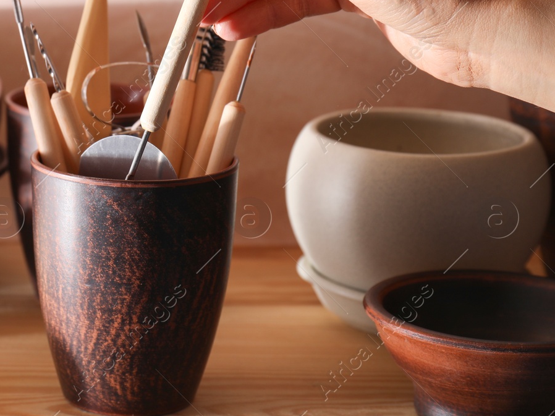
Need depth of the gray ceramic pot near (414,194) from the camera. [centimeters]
About 54.9 centimeters.
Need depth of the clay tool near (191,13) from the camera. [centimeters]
About 47.7 centimeters.
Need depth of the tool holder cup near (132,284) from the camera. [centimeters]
About 48.6 centimeters.
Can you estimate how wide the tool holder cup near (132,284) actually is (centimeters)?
About 8.0 centimeters.
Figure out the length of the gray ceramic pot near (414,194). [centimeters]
About 12.8 centimeters.
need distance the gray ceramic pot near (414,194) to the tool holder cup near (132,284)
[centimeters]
About 15.2 centimeters.
